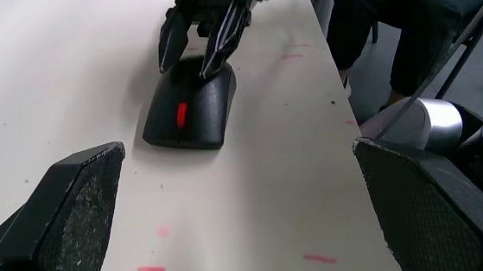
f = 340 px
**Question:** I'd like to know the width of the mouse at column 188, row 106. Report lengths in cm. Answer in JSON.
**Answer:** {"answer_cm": 5.8}

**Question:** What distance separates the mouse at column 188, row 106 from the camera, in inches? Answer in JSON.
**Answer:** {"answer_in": 9.6}

